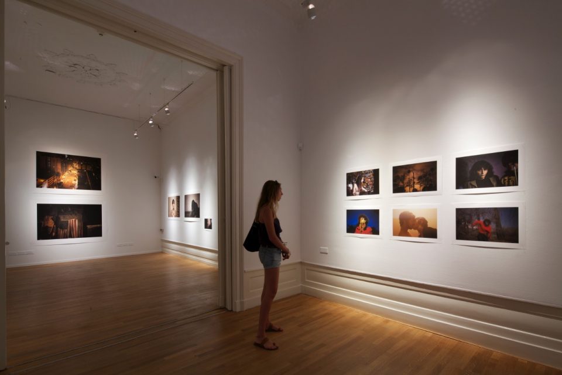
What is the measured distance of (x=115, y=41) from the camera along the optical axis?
7.30 metres

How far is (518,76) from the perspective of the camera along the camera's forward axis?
386 centimetres

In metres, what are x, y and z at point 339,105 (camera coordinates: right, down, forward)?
(1.18, -1.67, 5.98)

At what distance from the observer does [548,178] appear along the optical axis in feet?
11.8

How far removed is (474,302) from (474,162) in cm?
197

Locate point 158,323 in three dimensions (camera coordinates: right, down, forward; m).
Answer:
(-2.05, 2.28, 4.93)

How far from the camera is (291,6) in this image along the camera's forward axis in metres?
6.43

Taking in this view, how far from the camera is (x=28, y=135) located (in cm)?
1085

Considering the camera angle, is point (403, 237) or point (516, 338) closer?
point (516, 338)

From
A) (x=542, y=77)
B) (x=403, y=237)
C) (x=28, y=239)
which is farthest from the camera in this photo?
(x=28, y=239)

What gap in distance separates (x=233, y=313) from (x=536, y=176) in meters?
5.01

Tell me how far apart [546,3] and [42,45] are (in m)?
10.1

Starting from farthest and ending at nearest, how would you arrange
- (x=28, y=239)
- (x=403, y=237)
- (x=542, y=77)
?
(x=28, y=239) > (x=403, y=237) > (x=542, y=77)

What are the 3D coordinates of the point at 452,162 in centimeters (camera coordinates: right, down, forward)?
(257, -37, 441)

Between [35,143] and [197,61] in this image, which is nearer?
[197,61]

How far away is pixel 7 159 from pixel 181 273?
25.2 feet

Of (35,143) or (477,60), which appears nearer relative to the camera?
(477,60)

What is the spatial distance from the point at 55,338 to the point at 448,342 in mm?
5723

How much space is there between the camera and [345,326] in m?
4.69

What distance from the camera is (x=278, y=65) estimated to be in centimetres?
639

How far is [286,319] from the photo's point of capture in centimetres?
500

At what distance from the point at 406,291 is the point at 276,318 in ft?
7.29

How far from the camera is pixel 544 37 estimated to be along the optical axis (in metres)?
3.67
